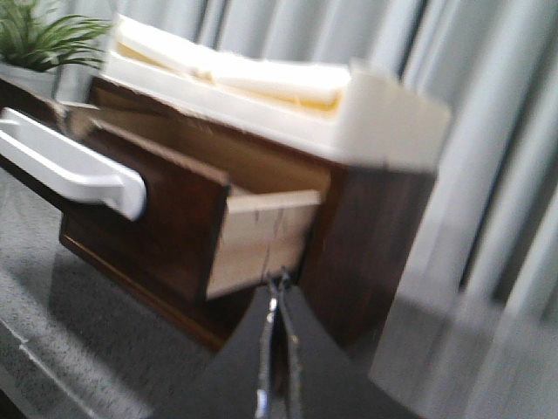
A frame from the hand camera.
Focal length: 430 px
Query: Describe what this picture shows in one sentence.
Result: A tilted view shows a dark brown wooden cabinet with a white handle on its pulled-out front, a pale item on top, a green plant to the left, grey curtains behind and dark gripper fingers at the bottom.
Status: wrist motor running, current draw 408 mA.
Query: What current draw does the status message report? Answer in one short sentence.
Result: The reported current draw is 408 mA.
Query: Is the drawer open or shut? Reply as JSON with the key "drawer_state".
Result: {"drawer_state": "open"}
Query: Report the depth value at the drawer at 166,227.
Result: Around 26.0 cm.
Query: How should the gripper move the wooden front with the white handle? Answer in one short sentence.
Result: Grip the white handle near its middle and move it slowly in a straight line.
